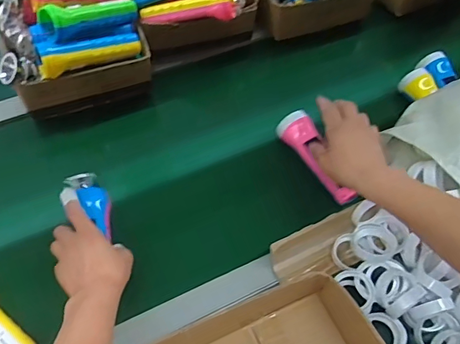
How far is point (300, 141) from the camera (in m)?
0.62
